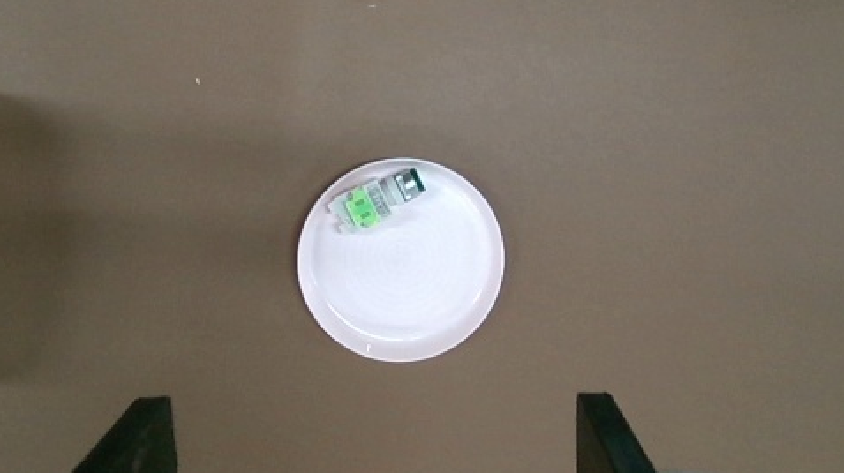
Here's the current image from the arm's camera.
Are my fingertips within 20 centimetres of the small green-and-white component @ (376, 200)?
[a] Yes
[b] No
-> b
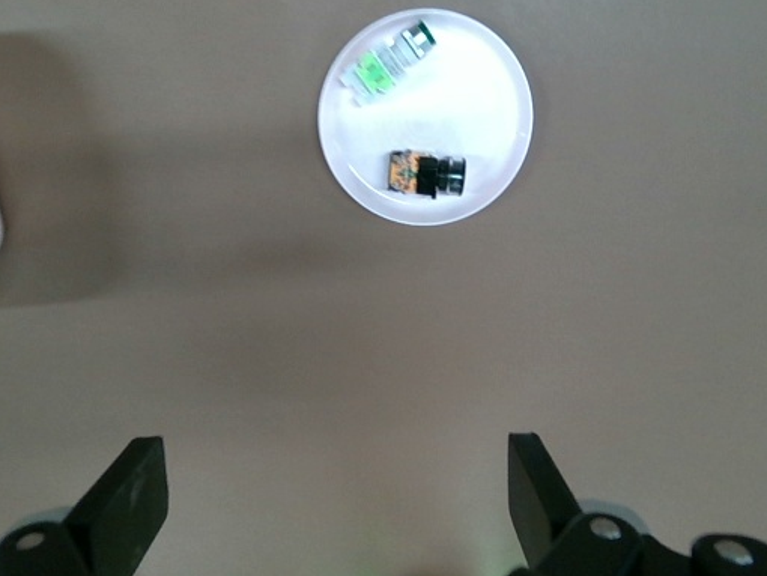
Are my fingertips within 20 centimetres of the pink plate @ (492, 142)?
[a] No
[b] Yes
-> a
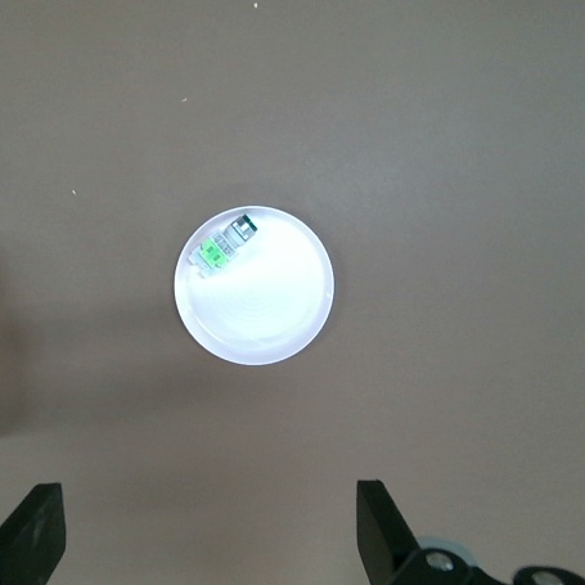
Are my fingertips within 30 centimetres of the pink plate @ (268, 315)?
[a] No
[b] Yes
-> a
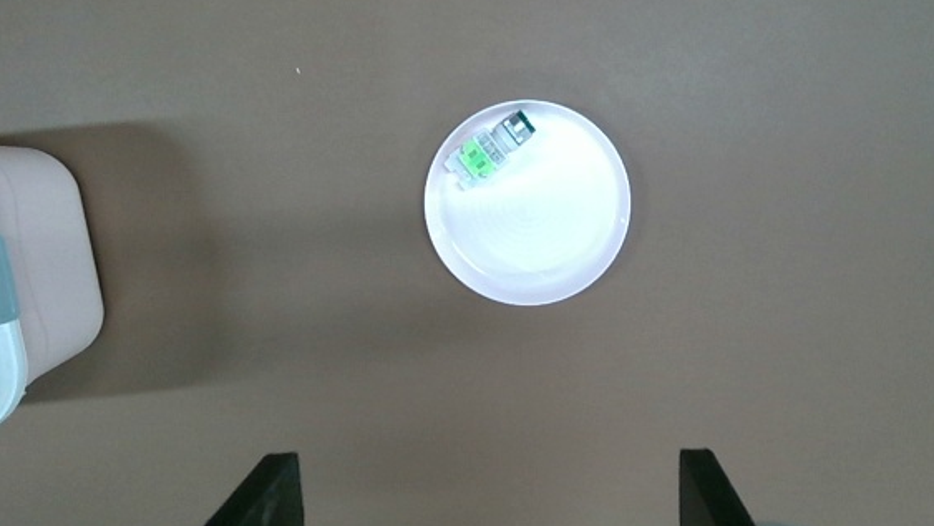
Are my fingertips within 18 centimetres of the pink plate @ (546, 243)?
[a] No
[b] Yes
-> a
